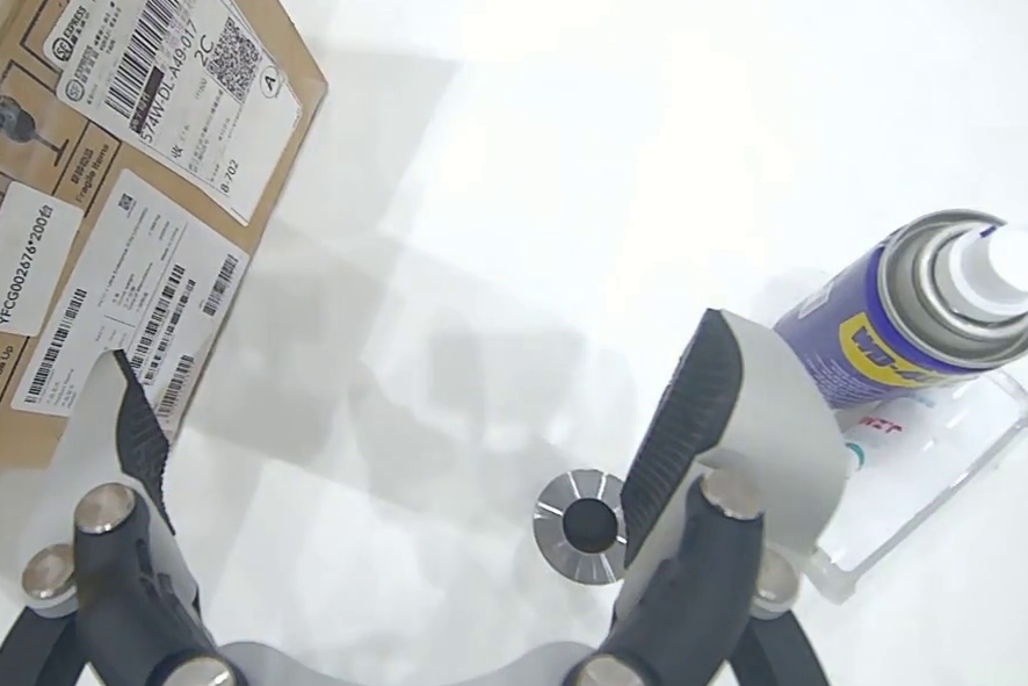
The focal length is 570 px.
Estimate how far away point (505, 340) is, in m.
0.27
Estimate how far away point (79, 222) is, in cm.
20.4
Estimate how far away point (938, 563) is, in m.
0.20
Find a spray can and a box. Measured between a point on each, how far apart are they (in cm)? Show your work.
Spray can: pixel (952, 295), depth ≈ 12.7 cm
Box: pixel (13, 100), depth ≈ 17.1 cm
Offset across the image ≈ 26.2 cm
Depth offset = 17.1 - 12.7 = 4.4 cm
Straight-line distance = √(offset across the image² + depth offset²) = √(26.2² + 4.4²) = 26.6 cm
